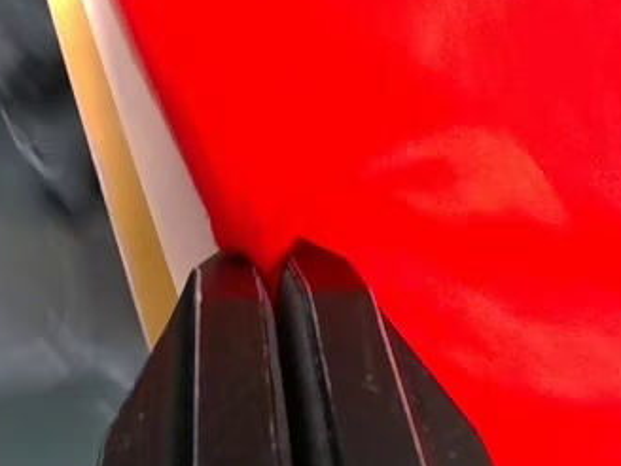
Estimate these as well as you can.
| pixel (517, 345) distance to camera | 11.2 centimetres. |
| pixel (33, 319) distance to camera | 31.7 centimetres. |
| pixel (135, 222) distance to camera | 12.2 centimetres. |
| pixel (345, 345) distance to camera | 7.0 centimetres. |
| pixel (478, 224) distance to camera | 11.4 centimetres. |
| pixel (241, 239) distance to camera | 8.9 centimetres. |
